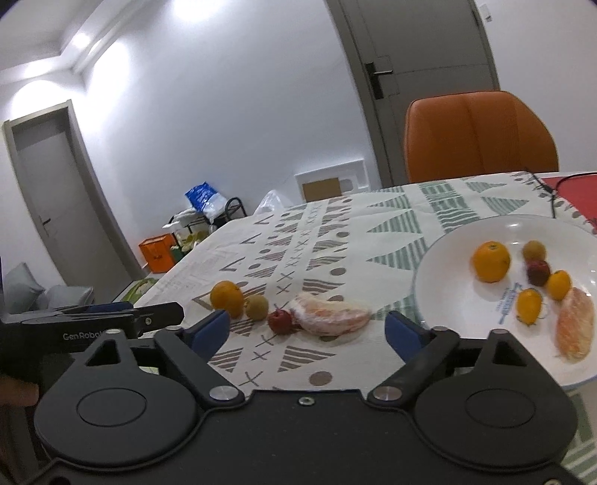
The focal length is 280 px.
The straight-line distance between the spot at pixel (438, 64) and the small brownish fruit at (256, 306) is 63.9 in.
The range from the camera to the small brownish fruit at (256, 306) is 10.9 in.
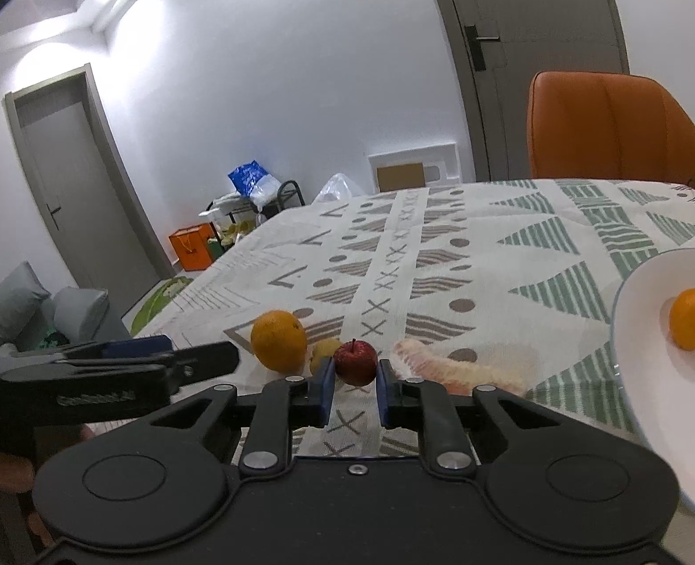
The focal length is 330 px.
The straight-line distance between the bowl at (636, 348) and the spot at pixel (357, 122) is 64.6 in.
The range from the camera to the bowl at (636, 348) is 4.6 in.
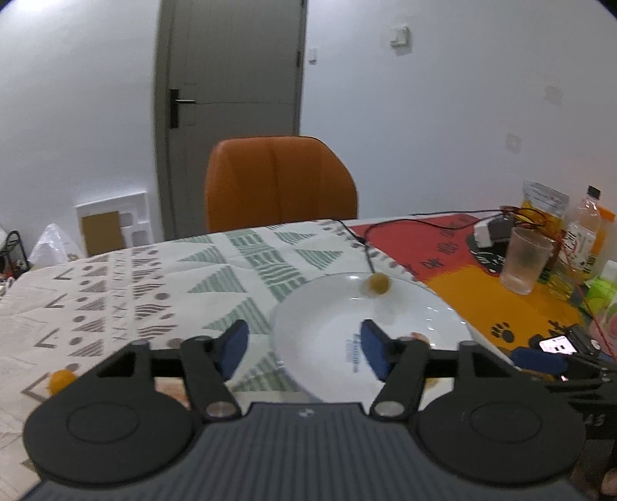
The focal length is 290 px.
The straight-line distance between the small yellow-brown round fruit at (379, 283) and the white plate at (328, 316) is 2.9 in.
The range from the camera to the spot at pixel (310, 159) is 32.5 in.
